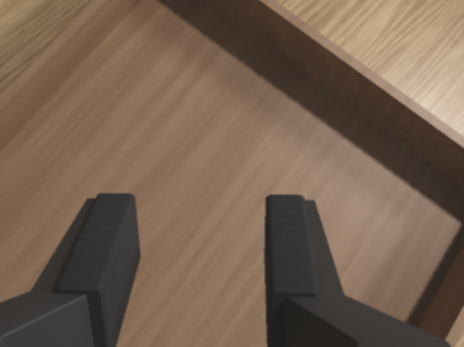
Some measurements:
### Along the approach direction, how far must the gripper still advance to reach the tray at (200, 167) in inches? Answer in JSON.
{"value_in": 5.7}

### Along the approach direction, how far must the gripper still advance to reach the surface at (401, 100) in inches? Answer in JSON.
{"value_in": 5.9}

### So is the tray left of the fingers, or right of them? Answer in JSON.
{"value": "left"}

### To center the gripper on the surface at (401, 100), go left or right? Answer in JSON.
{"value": "right"}

